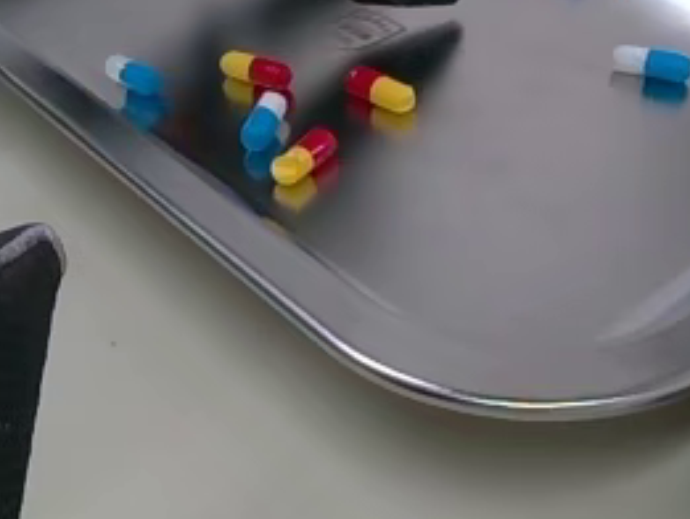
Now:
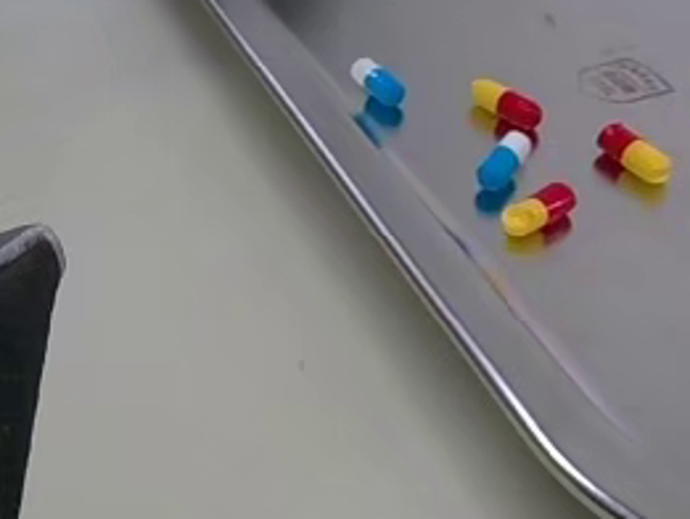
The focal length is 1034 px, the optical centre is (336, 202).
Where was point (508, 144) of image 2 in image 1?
[266, 105]
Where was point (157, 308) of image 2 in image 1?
out of view
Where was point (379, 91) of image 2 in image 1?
[135, 82]
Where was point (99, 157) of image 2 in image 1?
out of view
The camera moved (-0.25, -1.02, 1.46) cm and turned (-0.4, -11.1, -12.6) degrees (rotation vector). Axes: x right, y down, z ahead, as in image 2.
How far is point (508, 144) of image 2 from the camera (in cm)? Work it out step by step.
Same point in image 1: (266, 105)
Lens distortion: small
Corrected for the turn = (266, 105) rotated by (0.4, 11.1, 12.6) degrees = (489, 106)
Shift in y = 106 - 144 = -38 px
Pixels from centre = 106 - 202 = -96 px
Depth = (focal length · move down - pixels from centre · move ahead) / shift = (1034 · (-1.02) - (-96) · 1.46) / (-38) = (-1054.68 - (-140.16)) / (-38) = -914.52 / (-38) = 24.1 cm
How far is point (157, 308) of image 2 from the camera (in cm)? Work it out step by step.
Same point in image 1: out of view, so can't triangulate
Depth by eye ≈ 20.7 cm
